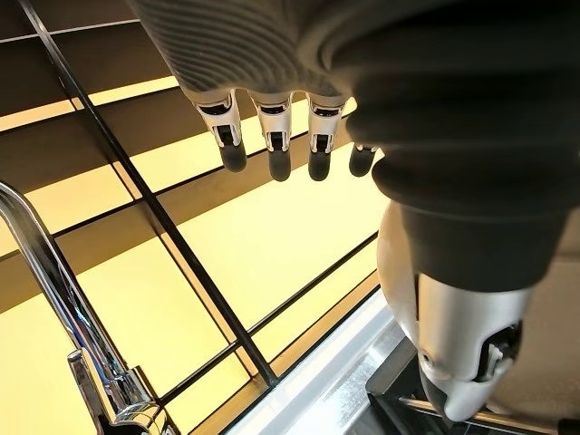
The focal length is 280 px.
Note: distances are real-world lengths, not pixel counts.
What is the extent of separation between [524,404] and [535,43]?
0.595 ft

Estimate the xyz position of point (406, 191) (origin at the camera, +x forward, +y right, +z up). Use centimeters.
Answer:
(6.2, 2.4, 0.9)

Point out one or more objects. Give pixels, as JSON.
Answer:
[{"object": "chrome tap", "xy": [68, 309]}]

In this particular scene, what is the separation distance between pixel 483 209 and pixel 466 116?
1.8cm

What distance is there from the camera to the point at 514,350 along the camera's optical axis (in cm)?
7.5

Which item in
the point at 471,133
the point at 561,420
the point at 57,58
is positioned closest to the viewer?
the point at 471,133

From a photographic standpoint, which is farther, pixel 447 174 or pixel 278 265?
pixel 278 265

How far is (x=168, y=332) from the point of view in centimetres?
66.7

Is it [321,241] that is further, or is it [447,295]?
[321,241]

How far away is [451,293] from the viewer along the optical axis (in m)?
0.067

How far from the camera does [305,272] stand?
859 mm

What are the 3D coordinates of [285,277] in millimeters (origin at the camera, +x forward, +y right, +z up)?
(829, -33, -128)

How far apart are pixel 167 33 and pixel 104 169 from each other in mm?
767

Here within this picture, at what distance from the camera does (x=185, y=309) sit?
2.289ft

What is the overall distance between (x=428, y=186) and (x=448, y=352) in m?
0.047

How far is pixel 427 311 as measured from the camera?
0.245ft

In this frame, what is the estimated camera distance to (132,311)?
2.130 feet

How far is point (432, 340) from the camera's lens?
0.253 feet
